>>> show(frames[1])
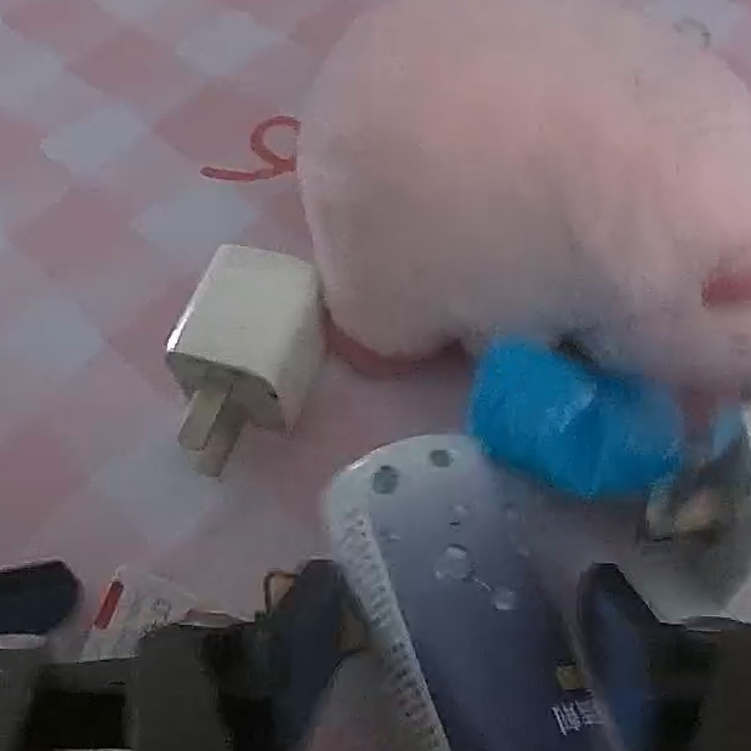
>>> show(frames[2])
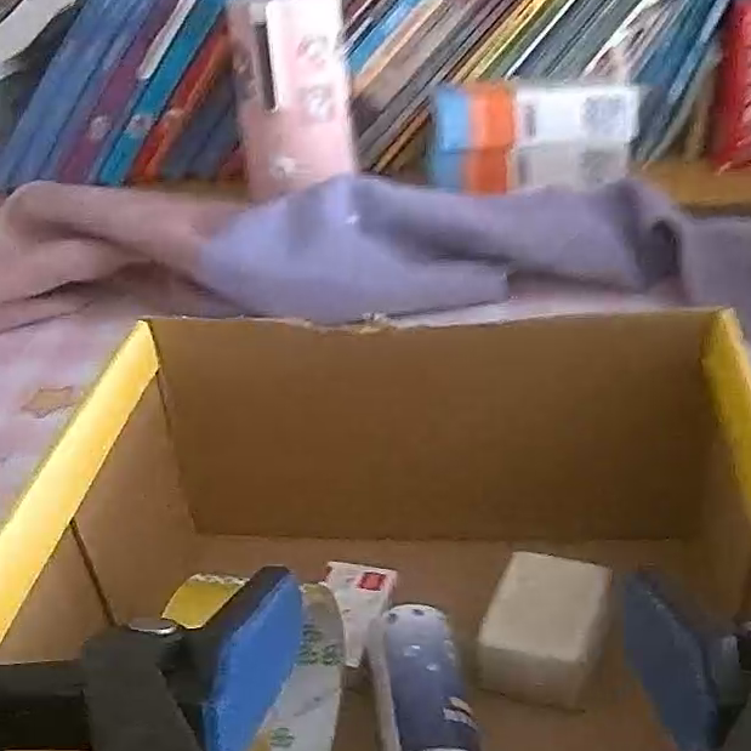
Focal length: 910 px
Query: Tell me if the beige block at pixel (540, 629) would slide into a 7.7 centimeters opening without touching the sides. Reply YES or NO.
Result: YES
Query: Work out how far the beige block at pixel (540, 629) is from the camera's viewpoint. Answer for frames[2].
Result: The camera is 32.3 centimeters from the beige block at pixel (540, 629).
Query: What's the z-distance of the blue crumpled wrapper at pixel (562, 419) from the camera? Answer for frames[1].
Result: It's about 15.8 centimeters away.
